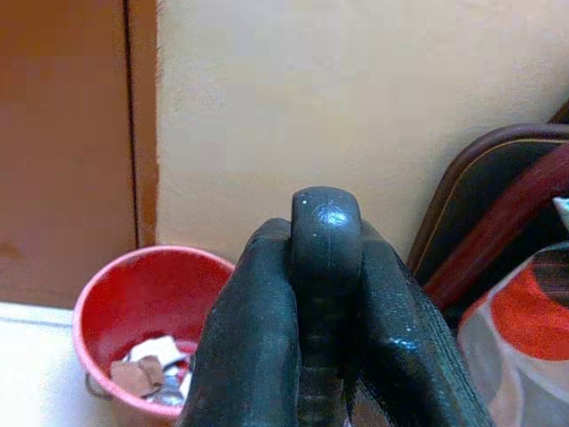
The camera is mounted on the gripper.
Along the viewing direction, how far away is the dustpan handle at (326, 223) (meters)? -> About 0.067m.
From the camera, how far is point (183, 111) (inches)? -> About 19.8in.
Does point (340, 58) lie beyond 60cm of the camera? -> No.
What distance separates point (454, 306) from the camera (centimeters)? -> About 54.5cm.
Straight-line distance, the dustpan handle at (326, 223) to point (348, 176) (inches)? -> About 20.0in.
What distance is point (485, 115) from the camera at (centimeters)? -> About 49.5cm.
